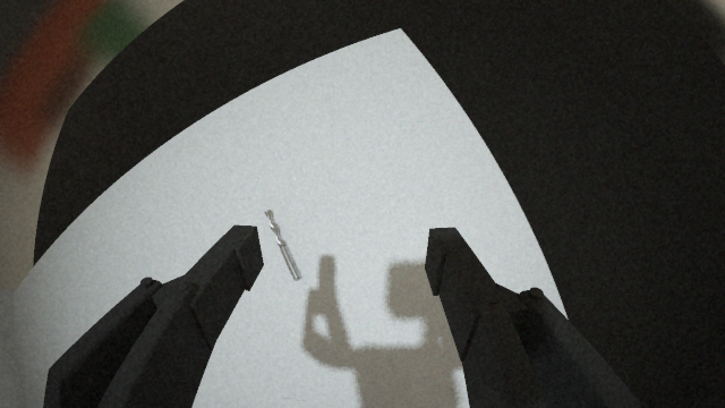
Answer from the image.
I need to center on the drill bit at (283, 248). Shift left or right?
It's left for the drill bit at (283, 248).
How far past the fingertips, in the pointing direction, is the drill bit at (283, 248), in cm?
Around 11.5 cm to go.
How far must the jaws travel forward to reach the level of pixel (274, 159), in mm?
190 mm along the approach axis.
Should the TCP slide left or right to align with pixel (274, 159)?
left
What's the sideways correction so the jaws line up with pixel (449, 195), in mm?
86 mm right or so.
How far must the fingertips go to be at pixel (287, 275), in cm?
It measures 15.4 cm.
